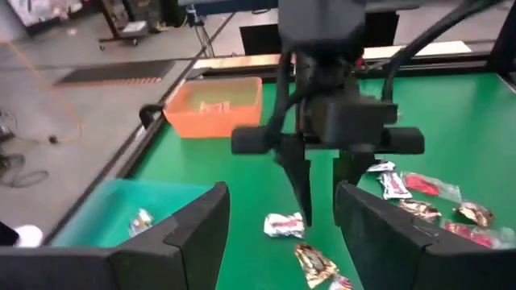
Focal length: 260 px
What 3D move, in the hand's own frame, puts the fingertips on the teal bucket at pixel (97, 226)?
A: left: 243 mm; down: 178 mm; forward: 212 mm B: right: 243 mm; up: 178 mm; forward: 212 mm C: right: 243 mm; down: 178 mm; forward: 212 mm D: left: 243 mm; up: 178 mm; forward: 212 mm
A
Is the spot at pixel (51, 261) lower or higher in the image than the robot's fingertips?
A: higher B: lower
B
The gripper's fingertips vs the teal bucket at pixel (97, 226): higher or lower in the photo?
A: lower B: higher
B
